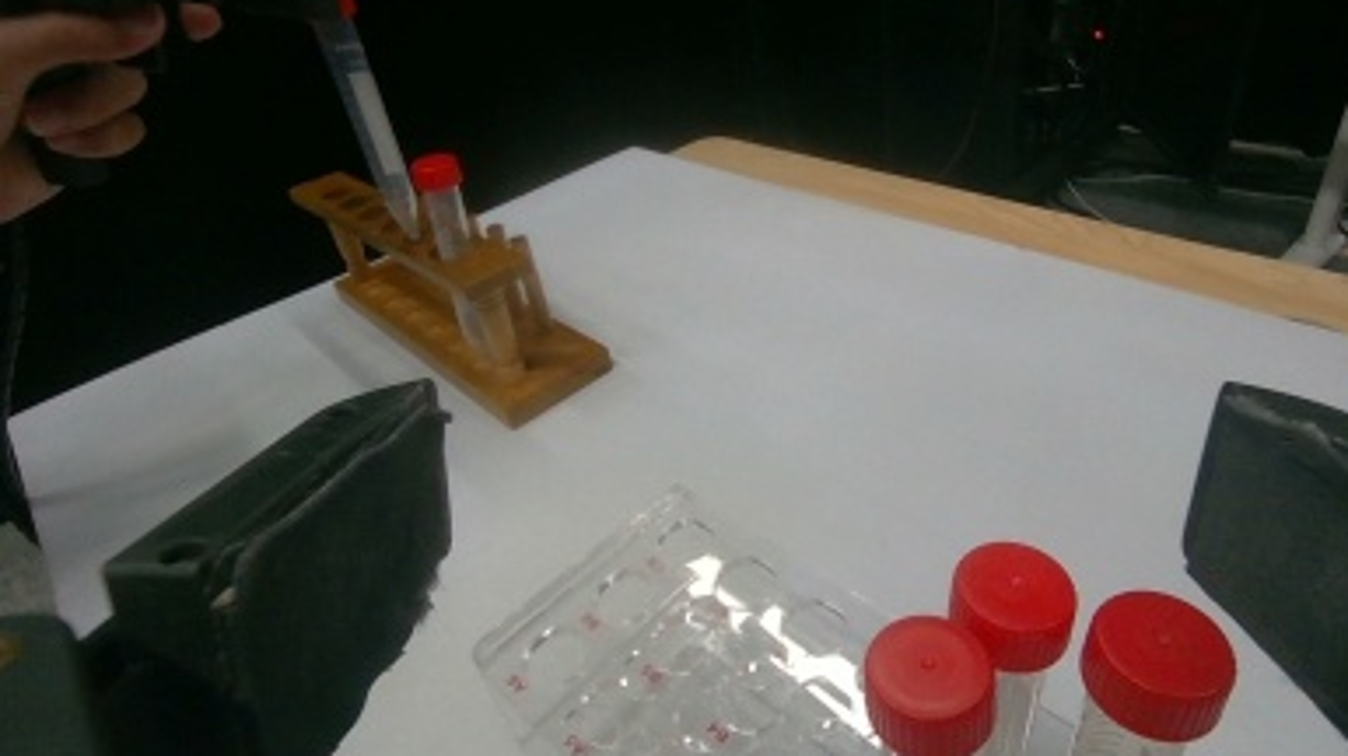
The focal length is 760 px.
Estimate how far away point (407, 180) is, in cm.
37.9
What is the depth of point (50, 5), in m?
0.276
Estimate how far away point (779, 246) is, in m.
0.520
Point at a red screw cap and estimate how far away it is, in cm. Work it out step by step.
Position in the image: (1157, 652)
Edge pixels: (1127, 725), (1187, 606)
Size in the image = √((1187 − 1127)² + (725 − 606)²) = 133 px
Real size ≈ 2.2 cm
Depth = focal length × real size / size in the image = 760 × 2.2 / 133 = 12.6 cm
